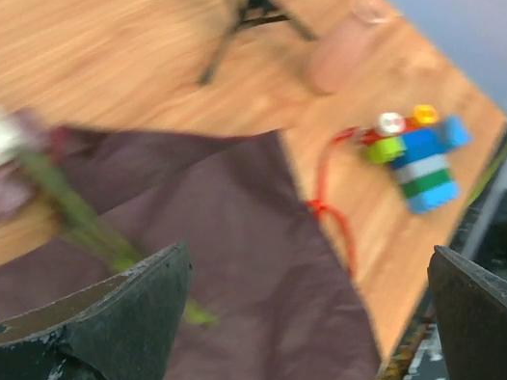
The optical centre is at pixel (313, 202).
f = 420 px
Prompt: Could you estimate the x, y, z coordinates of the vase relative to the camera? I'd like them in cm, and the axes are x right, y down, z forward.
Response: (3.2, -17.5, 48.8)

